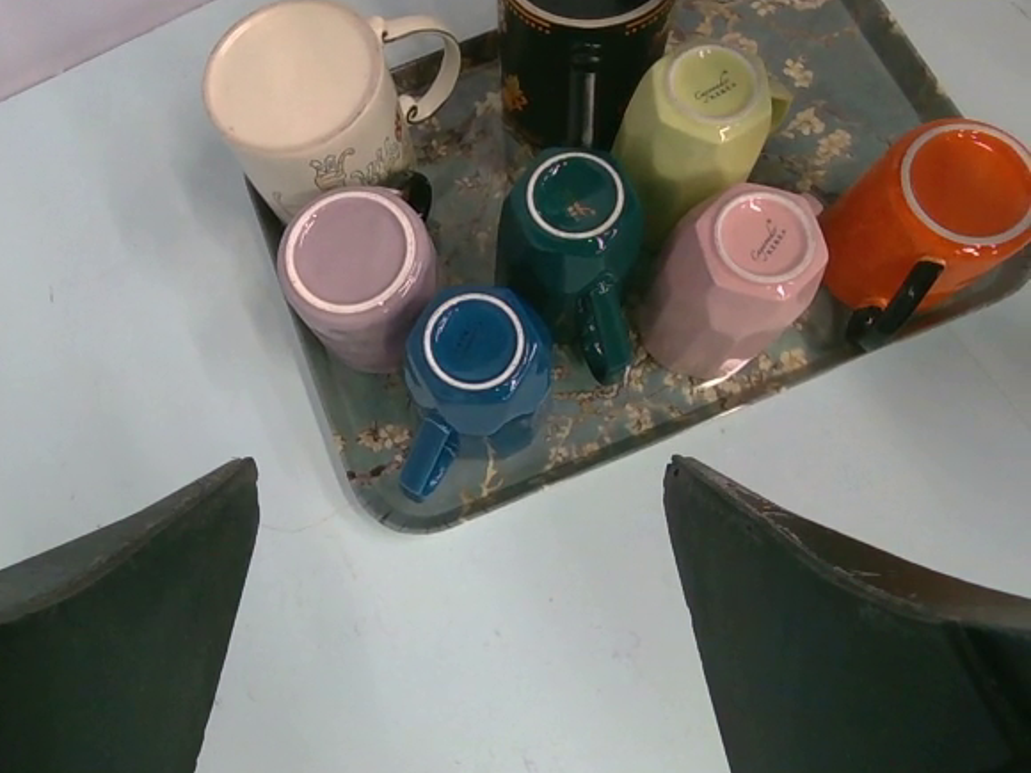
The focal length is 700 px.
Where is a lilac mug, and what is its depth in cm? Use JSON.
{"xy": [358, 270], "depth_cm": 36.7}
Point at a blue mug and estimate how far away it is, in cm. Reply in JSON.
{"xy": [480, 349], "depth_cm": 32.3}
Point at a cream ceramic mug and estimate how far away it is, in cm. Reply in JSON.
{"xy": [306, 105], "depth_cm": 36.6}
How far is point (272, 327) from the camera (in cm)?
45.8
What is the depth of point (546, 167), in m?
0.341
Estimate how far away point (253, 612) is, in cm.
41.3
